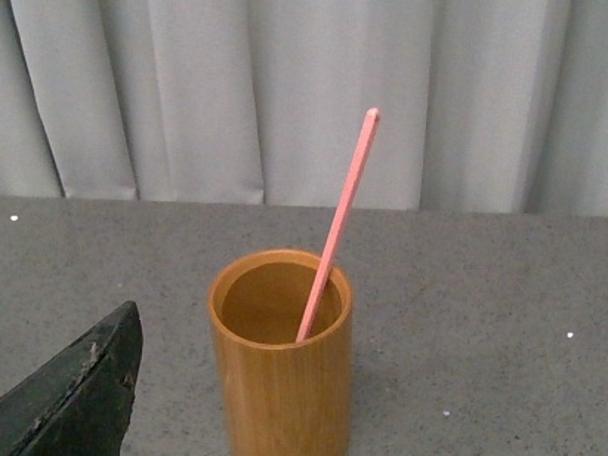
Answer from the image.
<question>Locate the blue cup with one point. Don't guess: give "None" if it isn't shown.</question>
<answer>None</answer>
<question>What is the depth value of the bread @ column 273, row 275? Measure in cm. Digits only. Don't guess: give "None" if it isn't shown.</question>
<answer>None</answer>
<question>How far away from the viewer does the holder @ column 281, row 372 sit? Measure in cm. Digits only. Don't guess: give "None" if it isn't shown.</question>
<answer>31.4</answer>
